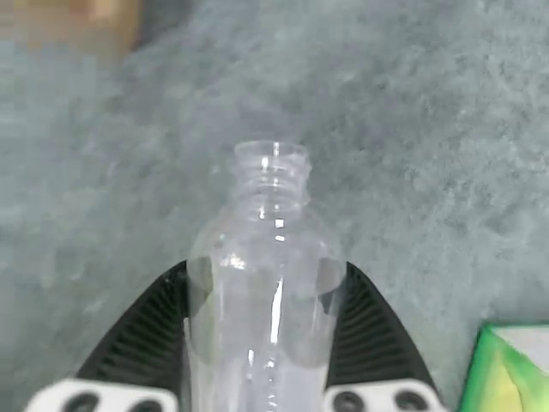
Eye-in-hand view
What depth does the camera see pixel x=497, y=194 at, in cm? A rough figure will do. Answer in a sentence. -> Measured from the camera, pixel x=497, y=194 is 22 centimeters away.
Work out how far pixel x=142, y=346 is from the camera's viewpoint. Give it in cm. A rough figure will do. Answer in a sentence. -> The estimated depth of pixel x=142, y=346 from the camera is 9 centimeters.
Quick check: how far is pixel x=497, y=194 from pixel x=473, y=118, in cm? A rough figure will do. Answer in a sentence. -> The distance separating pixel x=497, y=194 and pixel x=473, y=118 is roughly 5 centimeters.
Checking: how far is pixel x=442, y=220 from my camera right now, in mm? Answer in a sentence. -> Along the camera's viewing axis, pixel x=442, y=220 is 220 millimeters out.
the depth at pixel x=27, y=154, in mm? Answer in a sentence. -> Pixel x=27, y=154 is at a depth of 168 millimeters.
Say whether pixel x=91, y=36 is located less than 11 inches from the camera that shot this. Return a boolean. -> true
